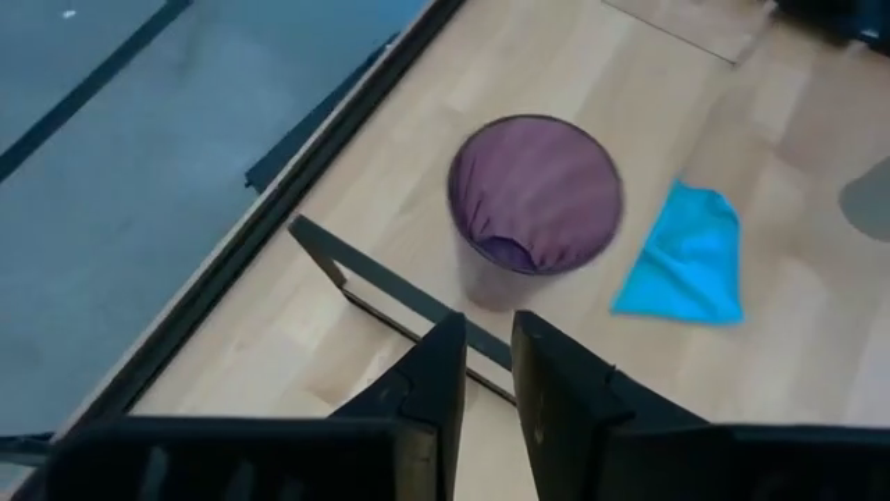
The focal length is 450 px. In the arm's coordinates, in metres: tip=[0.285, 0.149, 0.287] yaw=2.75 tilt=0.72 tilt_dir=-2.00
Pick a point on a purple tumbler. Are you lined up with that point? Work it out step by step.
Purple tumbler: at (533, 174)
Where the gripper would land, going straight down: (450, 404)
Offset right in the picture ≈ 0.045 m
Offset up in the picture ≈ 0.124 m
Picture right, in the arm's axes = (cos(yaw), sin(yaw)) = (cos(2.75), sin(2.75)) = (-0.924, 0.382)
Picture up, in the arm's axes = (-sin(yaw), cos(yaw)) = (-0.382, -0.924)
Move = offset right · picture right + offset up · picture up = 0.045 · (-0.924, 0.382) + 0.124 · (-0.382, -0.924) = (-0.089, -0.097) m
New position = tip + move = (0.285, 0.149) + (-0.089, -0.097) = (0.196, 0.052) m
Distance to move = √((-0.089)² + (-0.097)²) = 0.132 m
Lined up (within 0.02 m)? 0.132 ≥ 0.02, so no
